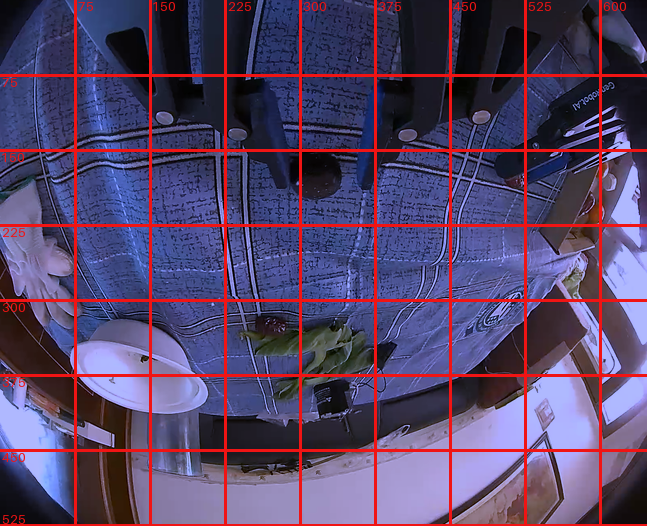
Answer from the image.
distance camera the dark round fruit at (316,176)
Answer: 11.9 centimetres
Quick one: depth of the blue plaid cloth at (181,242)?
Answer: 13.0 centimetres
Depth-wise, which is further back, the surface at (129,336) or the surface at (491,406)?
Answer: the surface at (491,406)
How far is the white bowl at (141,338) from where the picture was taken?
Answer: 15.5 centimetres
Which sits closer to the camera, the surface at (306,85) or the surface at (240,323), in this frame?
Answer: the surface at (306,85)
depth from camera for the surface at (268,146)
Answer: 8.3 centimetres
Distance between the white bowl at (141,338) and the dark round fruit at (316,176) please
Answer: 19.0 centimetres
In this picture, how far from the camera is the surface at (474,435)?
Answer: 116.5 centimetres
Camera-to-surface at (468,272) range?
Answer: 23.0 centimetres
